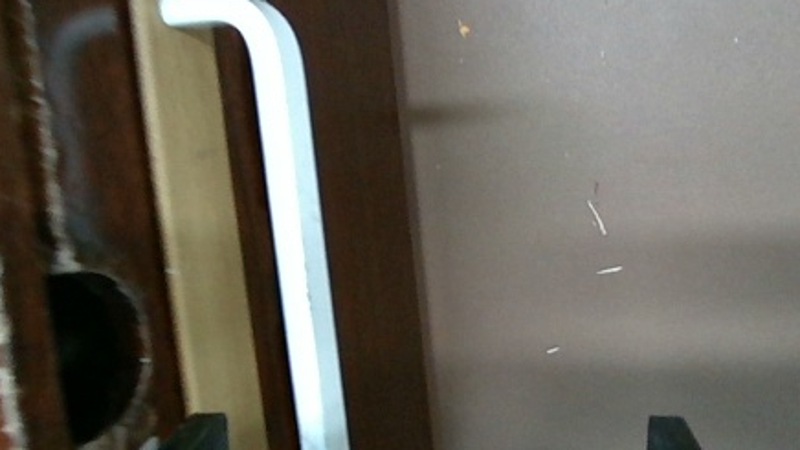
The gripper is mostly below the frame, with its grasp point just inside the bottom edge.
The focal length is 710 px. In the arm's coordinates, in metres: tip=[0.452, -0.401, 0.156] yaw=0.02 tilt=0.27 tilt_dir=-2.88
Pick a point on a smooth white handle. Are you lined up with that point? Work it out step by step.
Smooth white handle: at (298, 303)
Where the gripper would land: (558, 245)
Offset right in the image ≈ -0.038 m
Offset up in the image ≈ 0.026 m (measured parallel to the ground, though from here the point appears below the landing spot)
Image right, in the arm's axes = (cos(yaw), sin(yaw)) = (cos(0.02), sin(0.02)) = (1.000, 0.020)
Image up, in the arm's axes = (-sin(yaw), cos(yaw)) = (-0.020, 1.000)
Move = offset right * image right + offset up * image up = -0.038 * (1.000, 0.020) + 0.026 * (-0.020, 1.000) = (-0.039, 0.025) m
Goal = tip + move = (0.452, -0.401) + (-0.039, 0.025) = (0.413, -0.376) m
Distance to move = sqrt((-0.039)^2 + 0.025^2) = 0.046 m
Lined up (within 0.02 m)? 0.046 >= 0.02, so no
